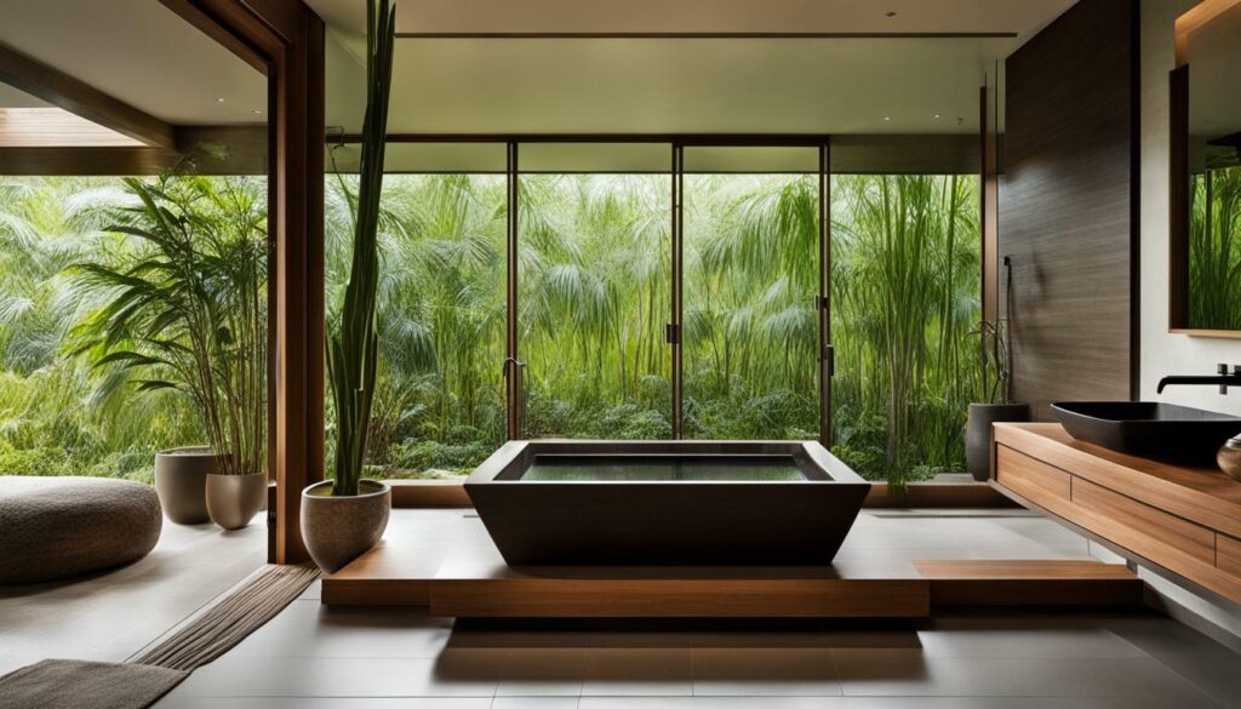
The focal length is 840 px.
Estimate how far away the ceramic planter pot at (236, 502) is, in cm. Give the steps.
Opposite edges: (205, 502), (265, 502)
Actual size: about 30.2 cm
Size in pixels = 265 - 205 = 60 px
Distance = focal length * actual size / size in pixels = 840 * 30.2 / 60 = 422.8 cm
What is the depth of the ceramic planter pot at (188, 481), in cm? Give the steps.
Opposite edges: (184, 447), (184, 525)
Actual size: about 36.2 cm
Size in pixels = 525 - 447 = 78 px
Distance = focal length * actual size / size in pixels = 840 * 36.2 / 78 = 389.8 cm
